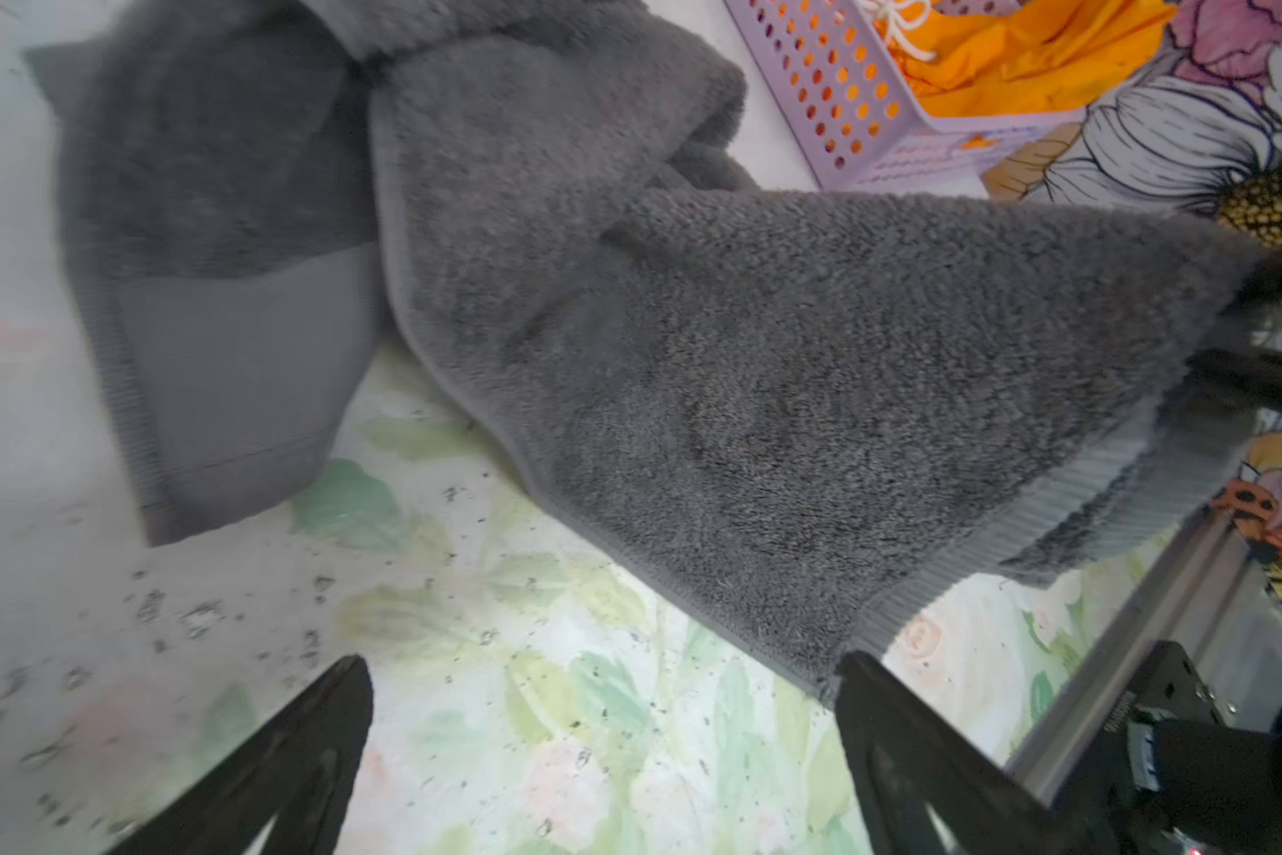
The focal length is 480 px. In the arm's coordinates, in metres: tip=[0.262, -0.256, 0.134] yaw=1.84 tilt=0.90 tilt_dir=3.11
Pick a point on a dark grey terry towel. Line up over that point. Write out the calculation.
Dark grey terry towel: at (831, 402)
Going straight down, the gripper lands at: (500, 652)
Offset right in the image ≈ 0.075 m
Offset up in the image ≈ 0.069 m
Image right, in the arm's axes = (cos(yaw), sin(yaw)) = (cos(1.84), sin(1.84)) = (-0.266, 0.964)
Image up, in the arm's axes = (-sin(yaw), cos(yaw)) = (-0.964, -0.266)
Move = offset right × image right + offset up × image up = 0.075 × (-0.266, 0.964) + 0.069 × (-0.964, -0.266) = (-0.086, 0.054) m
Goal = tip + move = (0.262, -0.256) + (-0.086, 0.054) = (0.176, -0.202) m
Distance to move = √((-0.086)² + 0.054²) = 0.102 m
Already lined up (within 0.02 m)? 0.102 ≥ 0.02, so no
